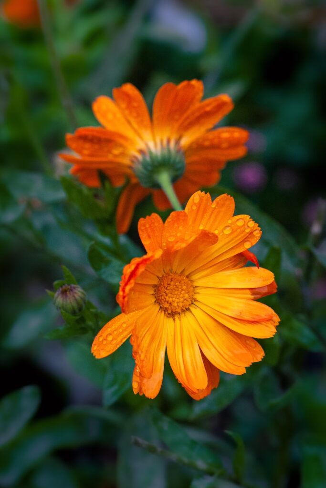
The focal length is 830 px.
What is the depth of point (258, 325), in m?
0.23
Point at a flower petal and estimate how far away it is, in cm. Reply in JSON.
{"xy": [185, 353], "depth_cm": 23.6}
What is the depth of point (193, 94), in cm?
27.4
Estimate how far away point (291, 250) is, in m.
0.30
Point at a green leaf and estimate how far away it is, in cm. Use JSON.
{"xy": [266, 226], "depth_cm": 29.9}
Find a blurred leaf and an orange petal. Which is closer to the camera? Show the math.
Blurred leaf: pixel (185, 443), depth ≈ 27.3 cm
Orange petal: pixel (237, 278), depth ≈ 24.1 cm
Compare the depths: 24.1 < 27.3
Closer to the camera: orange petal
